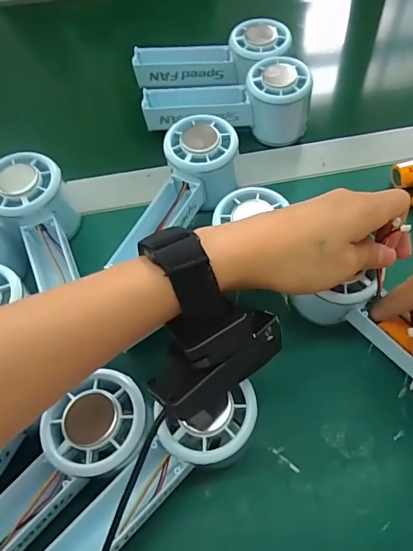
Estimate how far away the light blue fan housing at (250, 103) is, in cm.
41.8
